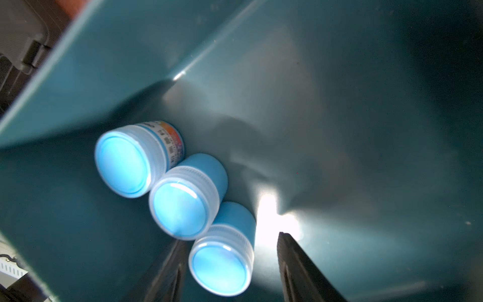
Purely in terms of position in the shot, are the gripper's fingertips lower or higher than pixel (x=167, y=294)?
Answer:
higher
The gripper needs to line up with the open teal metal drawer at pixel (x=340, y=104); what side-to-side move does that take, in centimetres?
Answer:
5.6 centimetres right
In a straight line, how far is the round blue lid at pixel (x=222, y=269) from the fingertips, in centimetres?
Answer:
1.3 centimetres
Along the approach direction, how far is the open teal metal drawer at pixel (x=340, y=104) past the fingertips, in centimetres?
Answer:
2.8 centimetres
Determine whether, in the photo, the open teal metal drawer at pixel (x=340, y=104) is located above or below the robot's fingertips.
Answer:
above
